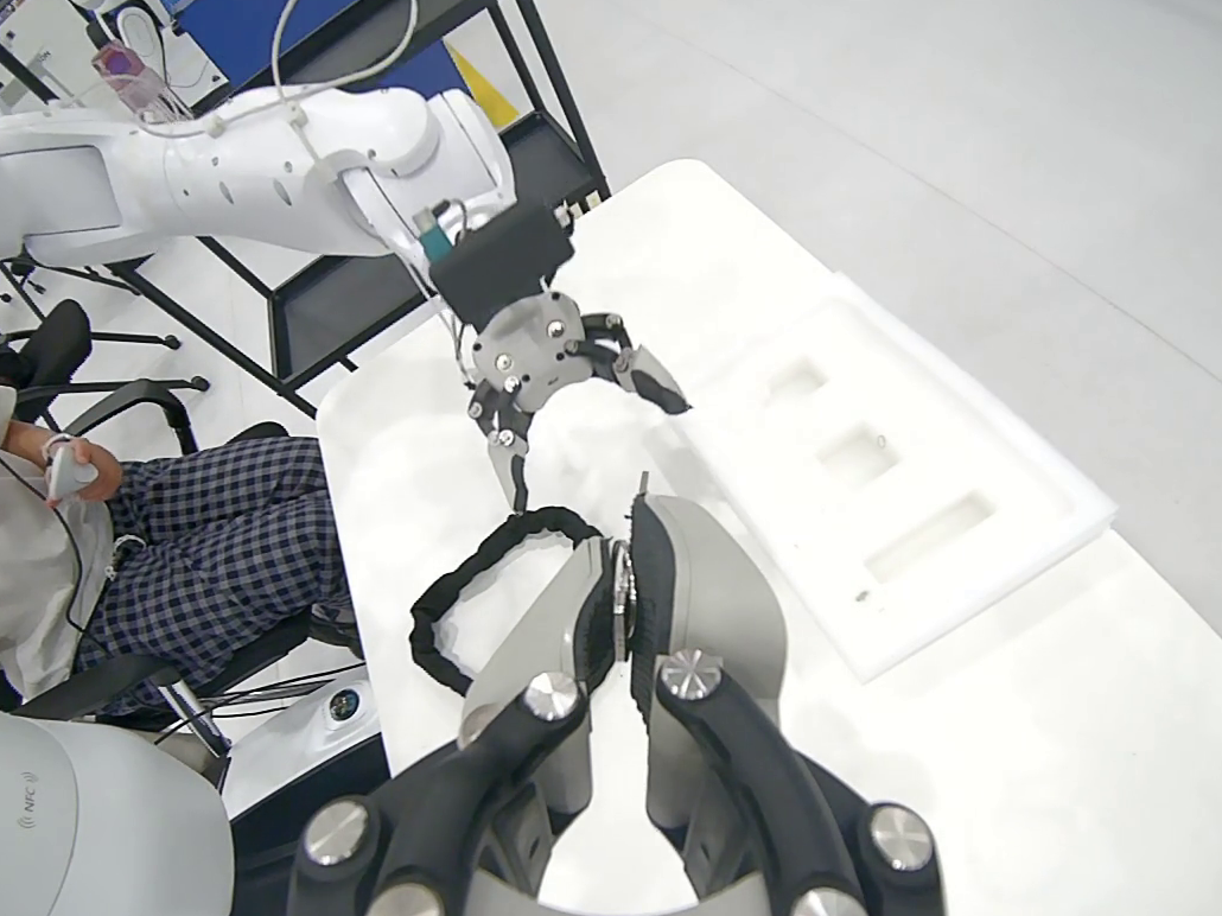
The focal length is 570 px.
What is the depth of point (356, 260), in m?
1.273
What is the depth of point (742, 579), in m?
0.094
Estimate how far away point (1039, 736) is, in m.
0.358
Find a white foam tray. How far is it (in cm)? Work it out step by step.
Location: (895, 494)
Edge pixels: (766, 548), (984, 389)
Apparent size = sqrt((984 - 766)**2 + (548 - 389)**2) = 270 px
Actual size ~ 20.6 cm
Distance from the camera = focal length * actual size / apparent size = 570 * 20.6 / 270 = 43.5 cm
